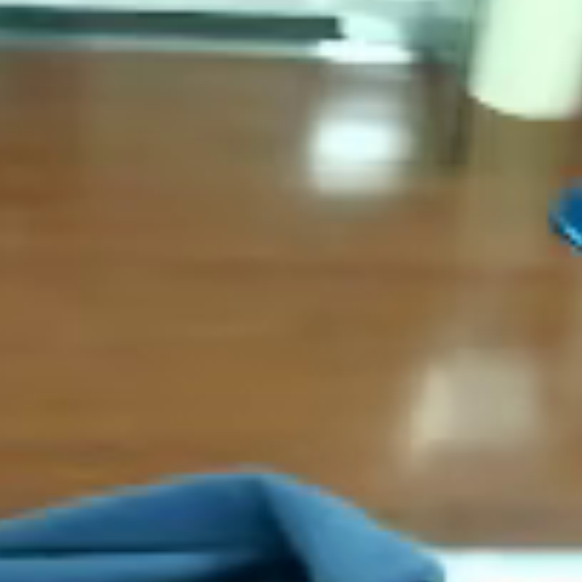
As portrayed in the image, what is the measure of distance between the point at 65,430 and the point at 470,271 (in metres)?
0.413

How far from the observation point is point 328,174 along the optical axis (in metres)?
1.324

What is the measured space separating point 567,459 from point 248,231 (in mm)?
386

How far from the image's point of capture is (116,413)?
1028 millimetres

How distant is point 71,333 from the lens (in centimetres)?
110.1

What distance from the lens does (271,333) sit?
3.654 feet

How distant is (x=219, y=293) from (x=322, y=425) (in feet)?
0.612

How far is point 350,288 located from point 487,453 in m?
0.227

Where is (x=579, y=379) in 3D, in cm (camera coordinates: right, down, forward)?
(24.2, 7.5, 109.2)

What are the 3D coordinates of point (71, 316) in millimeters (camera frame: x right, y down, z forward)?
(-187, 22, 1120)

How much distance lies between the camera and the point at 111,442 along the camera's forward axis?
39.49 inches

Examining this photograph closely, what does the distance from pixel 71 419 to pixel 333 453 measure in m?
0.206

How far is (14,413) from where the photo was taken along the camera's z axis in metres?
1.023

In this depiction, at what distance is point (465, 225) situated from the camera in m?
1.267

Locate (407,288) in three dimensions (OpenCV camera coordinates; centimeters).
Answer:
(10.6, -0.2, 117.7)

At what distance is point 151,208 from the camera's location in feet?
4.119

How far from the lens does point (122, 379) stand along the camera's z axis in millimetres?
1059

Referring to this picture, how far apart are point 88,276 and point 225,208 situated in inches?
6.54
